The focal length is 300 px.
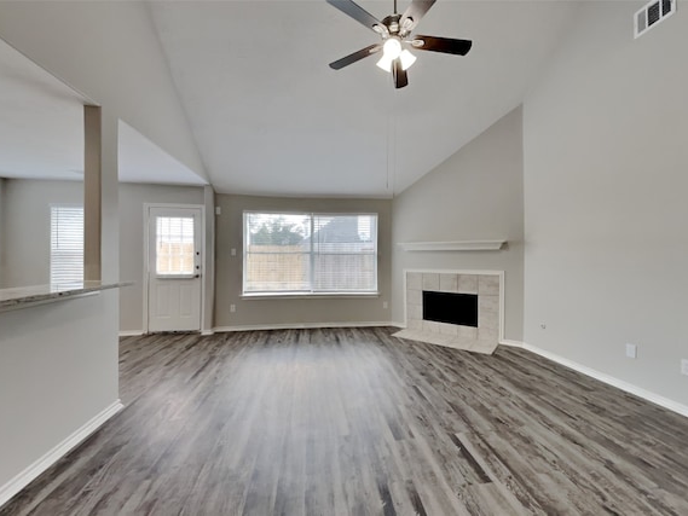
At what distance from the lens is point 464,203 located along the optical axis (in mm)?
4395

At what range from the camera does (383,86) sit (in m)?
3.33

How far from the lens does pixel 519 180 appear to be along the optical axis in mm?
3945

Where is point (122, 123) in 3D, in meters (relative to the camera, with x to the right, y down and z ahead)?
(-1.76, -1.07, 2.47)

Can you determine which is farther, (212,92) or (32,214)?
(32,214)

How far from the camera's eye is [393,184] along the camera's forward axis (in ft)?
16.5

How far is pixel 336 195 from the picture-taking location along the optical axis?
5273 mm

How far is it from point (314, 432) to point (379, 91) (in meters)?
3.40

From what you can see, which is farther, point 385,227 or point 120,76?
point 385,227

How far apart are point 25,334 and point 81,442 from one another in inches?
34.0

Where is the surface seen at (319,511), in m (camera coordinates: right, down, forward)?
(-0.11, 1.22, 1.46)

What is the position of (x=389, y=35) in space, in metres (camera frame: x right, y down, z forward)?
(0.30, -1.44, 1.95)

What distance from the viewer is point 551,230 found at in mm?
3522

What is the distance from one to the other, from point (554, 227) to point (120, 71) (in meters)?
4.48

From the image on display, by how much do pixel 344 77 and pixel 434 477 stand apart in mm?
3535

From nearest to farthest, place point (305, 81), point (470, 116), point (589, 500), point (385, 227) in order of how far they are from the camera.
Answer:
point (589, 500) → point (305, 81) → point (470, 116) → point (385, 227)

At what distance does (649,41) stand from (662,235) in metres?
1.66

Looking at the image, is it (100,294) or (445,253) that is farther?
(445,253)

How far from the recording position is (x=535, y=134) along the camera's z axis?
3.72 m

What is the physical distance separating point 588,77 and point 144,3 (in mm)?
4255

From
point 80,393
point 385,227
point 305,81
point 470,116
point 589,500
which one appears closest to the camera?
point 589,500

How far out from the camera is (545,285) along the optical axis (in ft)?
11.8

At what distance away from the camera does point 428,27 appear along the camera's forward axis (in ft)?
9.40
